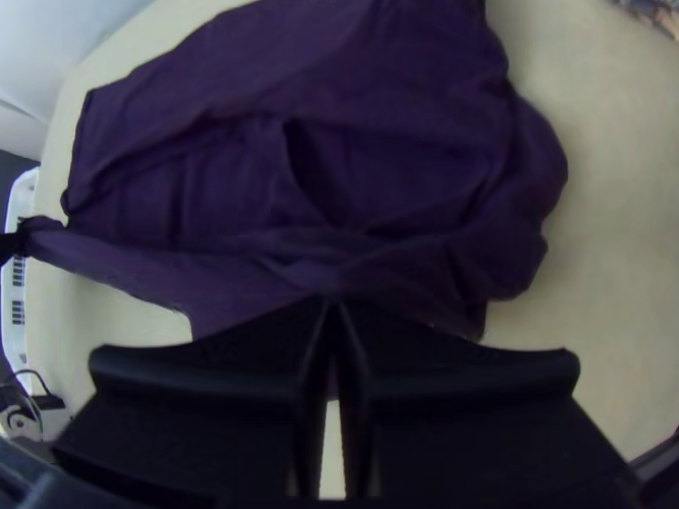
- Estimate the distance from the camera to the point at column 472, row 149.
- about 15.6 centimetres
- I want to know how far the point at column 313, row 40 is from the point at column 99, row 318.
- about 36.9 centimetres
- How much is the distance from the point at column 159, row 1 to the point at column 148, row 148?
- about 31.2 centimetres
